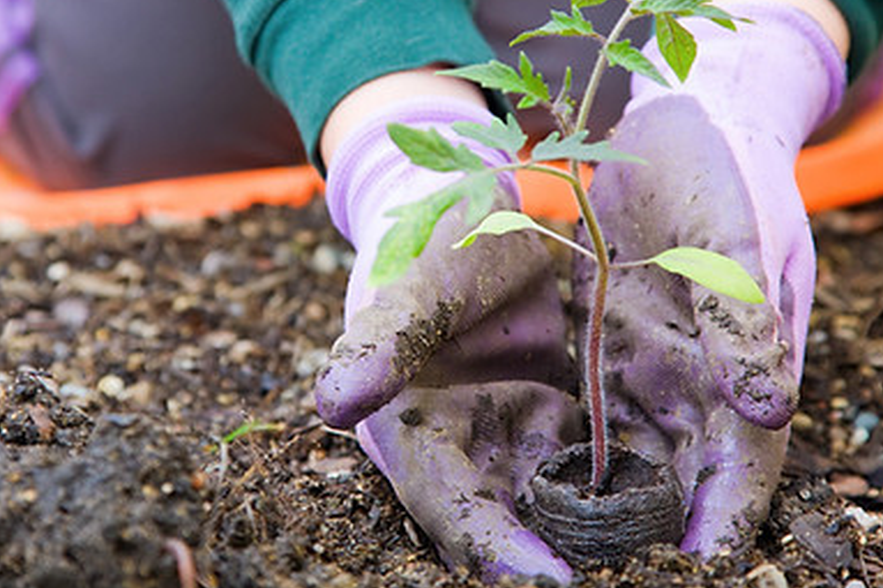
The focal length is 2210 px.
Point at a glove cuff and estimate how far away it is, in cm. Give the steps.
Location: (759, 68)
Edge pixels: (635, 74), (844, 72)
Size in pixels = sqrt((844 - 635)^2 + (74 - 72)^2) = 209 px
Real size: about 7.6 cm
Distance = focal length * real size / size in pixels = 2210 * 7.6 / 209 = 80.4 cm
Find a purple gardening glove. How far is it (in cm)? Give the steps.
Location: (738, 213)
Edge pixels: (688, 549), (743, 5)
Size in pixels = sqrt((743 - 688)^2 + (549 - 5)^2) = 547 px
Real size: about 18.8 cm
Distance = focal length * real size / size in pixels = 2210 * 18.8 / 547 = 76.0 cm
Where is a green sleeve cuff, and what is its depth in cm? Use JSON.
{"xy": [365, 31], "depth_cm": 82.1}
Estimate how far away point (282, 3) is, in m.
0.847
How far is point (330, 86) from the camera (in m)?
0.819
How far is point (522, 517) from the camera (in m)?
0.736
